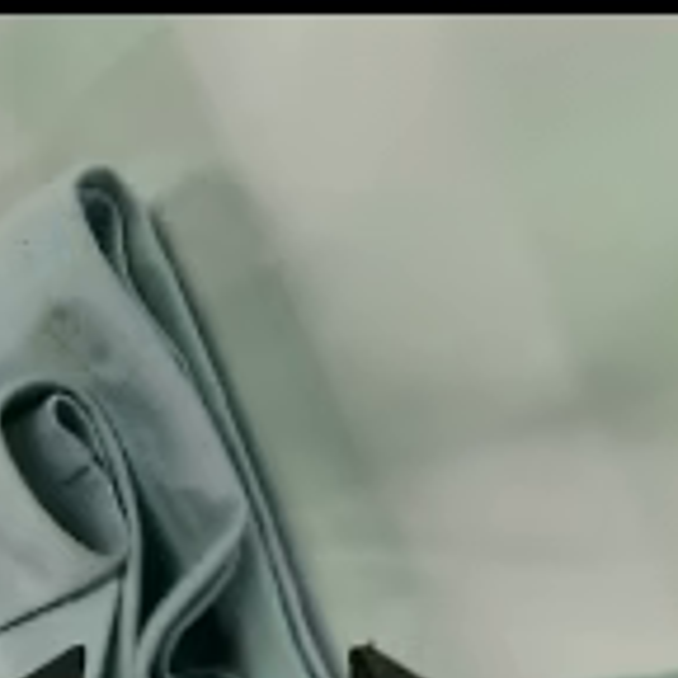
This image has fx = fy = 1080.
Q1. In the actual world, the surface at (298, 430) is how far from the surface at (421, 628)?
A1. approximately 0.045 metres

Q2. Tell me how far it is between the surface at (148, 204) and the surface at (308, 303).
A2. approximately 0.039 metres

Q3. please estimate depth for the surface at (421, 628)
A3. approximately 0.208 metres

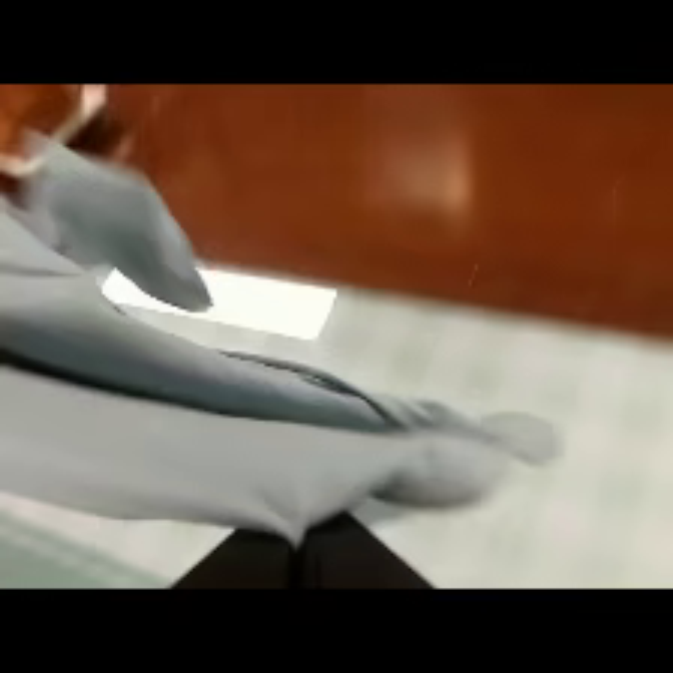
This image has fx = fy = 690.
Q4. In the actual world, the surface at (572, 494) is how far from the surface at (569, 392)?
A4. approximately 0.106 metres

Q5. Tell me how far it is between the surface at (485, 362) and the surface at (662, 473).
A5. approximately 0.189 metres

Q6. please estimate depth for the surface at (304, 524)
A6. approximately 0.171 metres

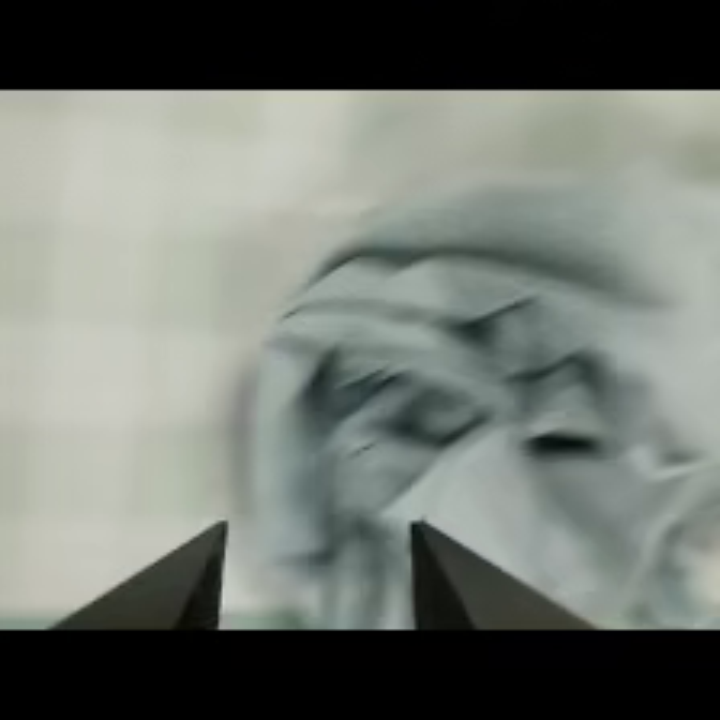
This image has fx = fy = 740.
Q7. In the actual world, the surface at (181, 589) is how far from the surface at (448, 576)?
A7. approximately 0.057 metres

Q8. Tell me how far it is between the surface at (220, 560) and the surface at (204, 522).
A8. approximately 0.163 metres

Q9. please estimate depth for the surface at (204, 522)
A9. approximately 0.343 metres

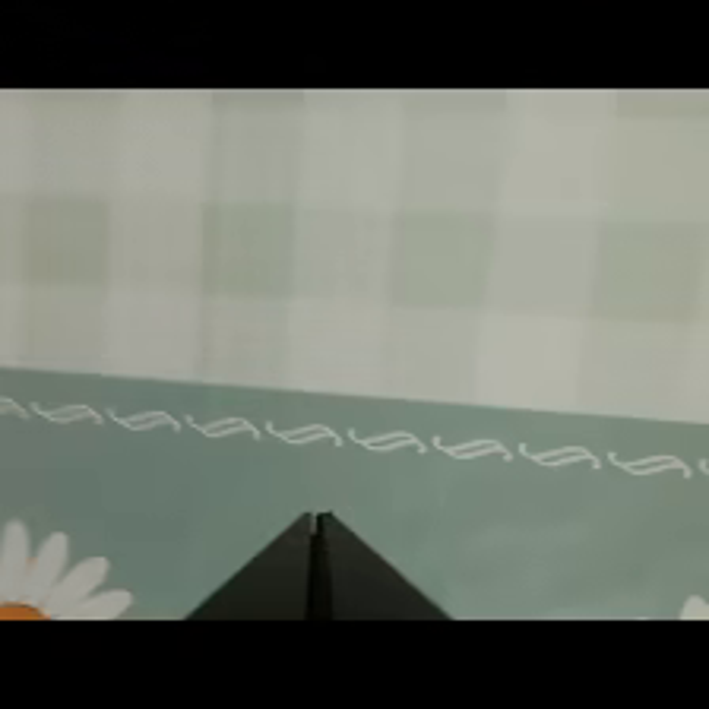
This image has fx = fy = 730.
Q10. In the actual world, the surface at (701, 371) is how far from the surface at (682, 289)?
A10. approximately 0.035 metres

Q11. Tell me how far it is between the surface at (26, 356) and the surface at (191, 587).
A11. approximately 0.130 metres

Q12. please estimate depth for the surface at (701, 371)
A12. approximately 0.297 metres

